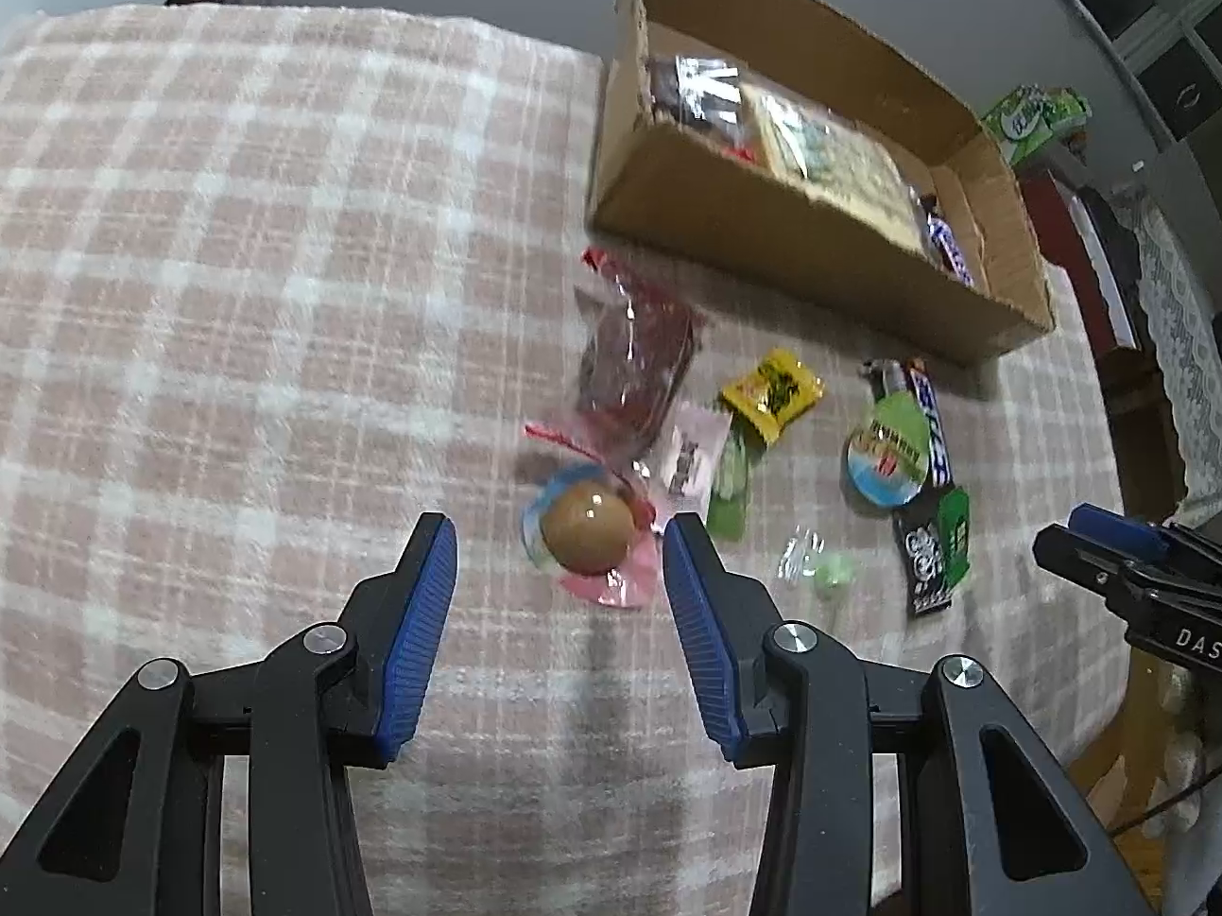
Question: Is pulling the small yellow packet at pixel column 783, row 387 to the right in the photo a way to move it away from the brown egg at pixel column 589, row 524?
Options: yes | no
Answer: yes

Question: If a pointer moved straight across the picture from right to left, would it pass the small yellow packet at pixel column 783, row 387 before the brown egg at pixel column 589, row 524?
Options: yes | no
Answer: yes

